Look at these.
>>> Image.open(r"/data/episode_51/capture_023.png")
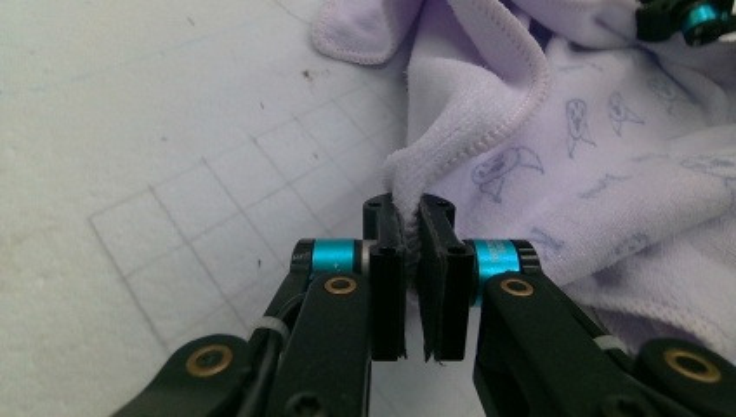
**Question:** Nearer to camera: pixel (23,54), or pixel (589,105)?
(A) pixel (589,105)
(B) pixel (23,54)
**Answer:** (B) pixel (23,54)

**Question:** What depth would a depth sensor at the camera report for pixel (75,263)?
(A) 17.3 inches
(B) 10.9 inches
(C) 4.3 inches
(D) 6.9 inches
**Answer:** (C) 4.3 inches

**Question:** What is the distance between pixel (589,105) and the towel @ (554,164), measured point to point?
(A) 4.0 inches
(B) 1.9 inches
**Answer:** (B) 1.9 inches

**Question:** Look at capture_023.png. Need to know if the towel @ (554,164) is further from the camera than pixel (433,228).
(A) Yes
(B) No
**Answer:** (A) Yes

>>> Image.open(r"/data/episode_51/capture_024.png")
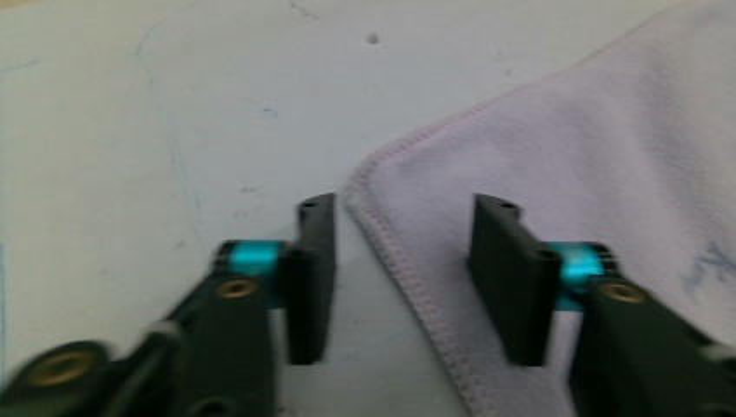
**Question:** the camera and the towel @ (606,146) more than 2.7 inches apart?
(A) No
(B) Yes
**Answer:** (B) Yes

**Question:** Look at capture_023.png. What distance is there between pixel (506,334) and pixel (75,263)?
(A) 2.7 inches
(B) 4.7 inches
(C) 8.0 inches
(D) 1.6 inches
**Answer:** (B) 4.7 inches

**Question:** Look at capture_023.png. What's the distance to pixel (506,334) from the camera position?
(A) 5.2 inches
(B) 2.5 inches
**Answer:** (B) 2.5 inches

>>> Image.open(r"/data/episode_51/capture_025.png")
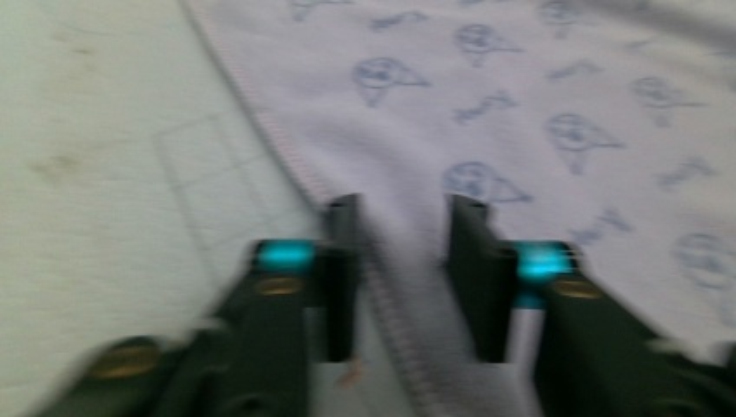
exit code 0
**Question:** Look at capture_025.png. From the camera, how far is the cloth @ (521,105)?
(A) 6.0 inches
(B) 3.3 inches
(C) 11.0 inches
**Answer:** (A) 6.0 inches

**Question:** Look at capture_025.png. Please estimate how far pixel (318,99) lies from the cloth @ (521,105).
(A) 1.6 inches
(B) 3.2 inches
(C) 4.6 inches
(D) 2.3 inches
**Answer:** (B) 3.2 inches

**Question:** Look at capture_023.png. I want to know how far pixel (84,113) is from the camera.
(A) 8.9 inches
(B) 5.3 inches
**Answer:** (B) 5.3 inches

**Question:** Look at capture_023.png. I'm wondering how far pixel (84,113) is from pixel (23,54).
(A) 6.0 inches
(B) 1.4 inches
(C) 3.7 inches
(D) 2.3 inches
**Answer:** (B) 1.4 inches

